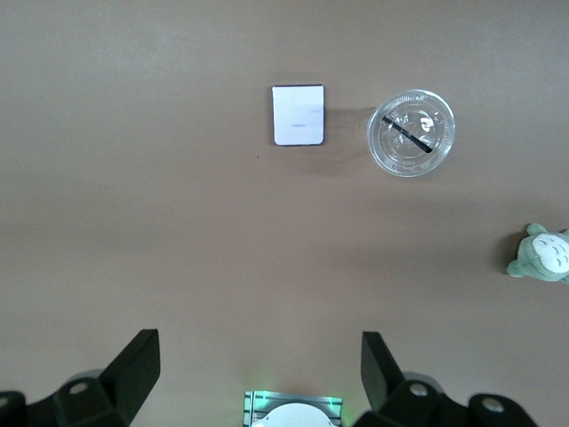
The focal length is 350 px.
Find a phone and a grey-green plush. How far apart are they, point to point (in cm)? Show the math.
Phone: at (298, 115), depth: about 51.2 cm
Grey-green plush: at (541, 254), depth: about 51.6 cm
Difference across the image: about 42.5 cm
Depth difference = 51.6 - 51.2 = 0.4 cm
Distance = sqrt(difference across the image^2 + depth difference^2) = sqrt(42.5^2 + 0.4^2) = 42.5 cm
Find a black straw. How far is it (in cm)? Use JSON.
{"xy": [411, 132], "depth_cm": 39.8}
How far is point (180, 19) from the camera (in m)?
0.49
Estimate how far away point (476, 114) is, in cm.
51.7
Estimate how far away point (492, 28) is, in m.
0.48
